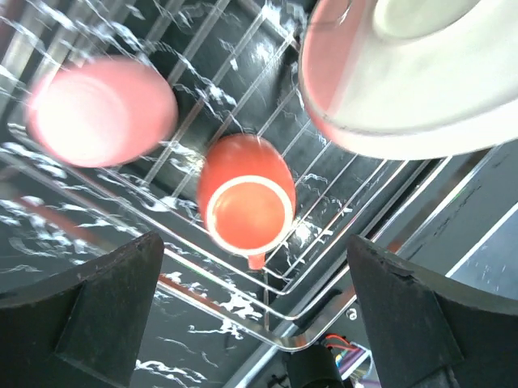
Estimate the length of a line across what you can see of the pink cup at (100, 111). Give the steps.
Actual size: about 6.0 cm
Edge pixels: (86, 63), (117, 164)
Size in the image = sqrt((117 - 86)^2 + (164 - 63)^2) = 106 px
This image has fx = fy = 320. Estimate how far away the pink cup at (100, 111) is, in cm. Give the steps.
Depth = focal length * actual size / size in the image = 320 * 6.0 / 106 = 18.1 cm
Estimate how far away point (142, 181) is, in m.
0.324
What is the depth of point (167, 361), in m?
0.407
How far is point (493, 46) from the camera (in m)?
0.152
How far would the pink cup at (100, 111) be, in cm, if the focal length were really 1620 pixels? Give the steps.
Depth = focal length * actual size / size in the image = 1620 * 6.0 / 106 = 91.7 cm
